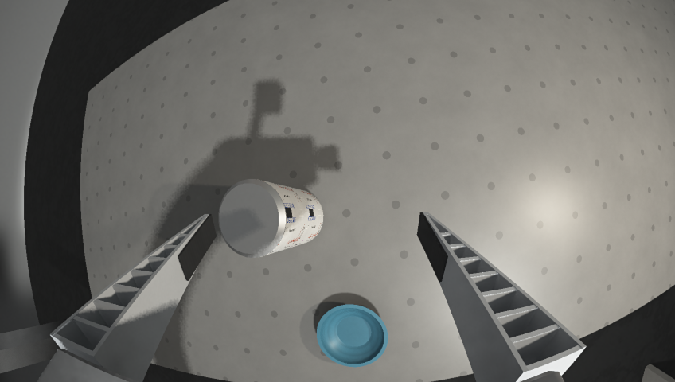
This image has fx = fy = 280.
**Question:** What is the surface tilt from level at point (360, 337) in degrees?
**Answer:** Approx. 0°

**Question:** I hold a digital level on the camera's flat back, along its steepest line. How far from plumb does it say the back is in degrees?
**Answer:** Approx. 77°

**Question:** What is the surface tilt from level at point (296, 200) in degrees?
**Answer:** Approx. 90°

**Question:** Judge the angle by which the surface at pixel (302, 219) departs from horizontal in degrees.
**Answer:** Approx. 90°

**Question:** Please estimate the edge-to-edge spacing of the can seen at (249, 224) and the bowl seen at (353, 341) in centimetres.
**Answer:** Approx. 8.2 cm

